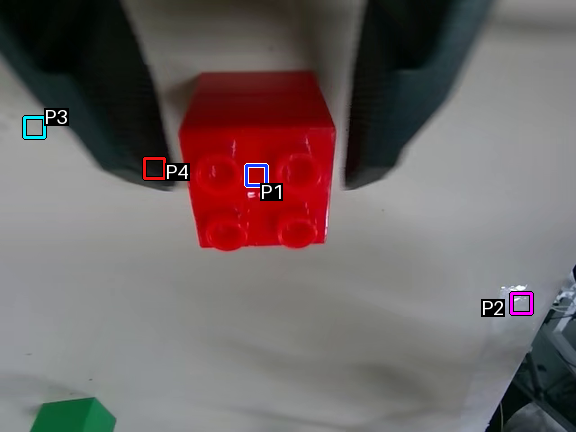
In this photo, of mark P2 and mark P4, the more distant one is mark P2.
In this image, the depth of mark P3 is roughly 0.097 m.
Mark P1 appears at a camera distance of 0.079 m.
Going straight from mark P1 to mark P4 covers 0.030 m.
